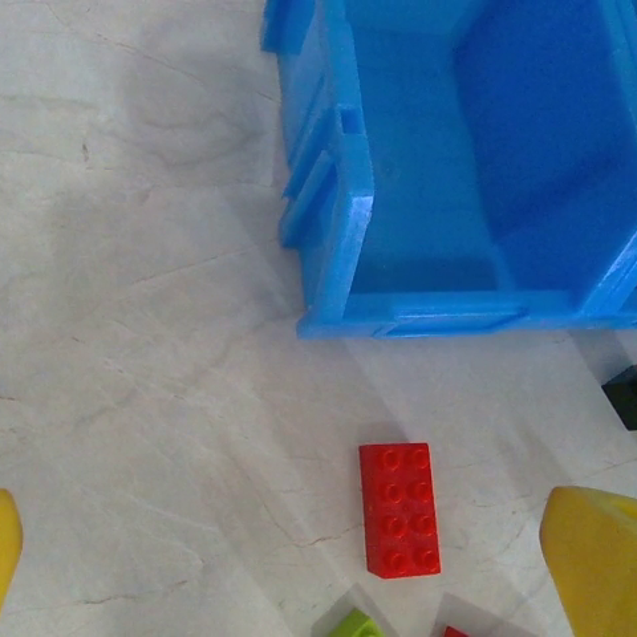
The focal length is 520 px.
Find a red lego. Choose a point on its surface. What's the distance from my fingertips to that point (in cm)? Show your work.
Where the fingertips would meet: pixel (279, 517), depth ≈ 9.3 cm
Red lego: pixel (398, 510), depth ≈ 25.7 cm
Forward = object depth - fingertip depth = 25.7 - 9.3 = 16.4 cm
Right of the fingertips ≈ 6.0 cm
Down from the fingertips ≈ 5.9 cm
Straight-line distance = sqrt(forward^2 + right^2 + down^2) = sqrt(16.4^2 + 6.0^2 + 5.9^2) = 18.4 cm
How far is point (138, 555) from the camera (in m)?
0.244
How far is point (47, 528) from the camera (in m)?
0.239
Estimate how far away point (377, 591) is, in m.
0.263
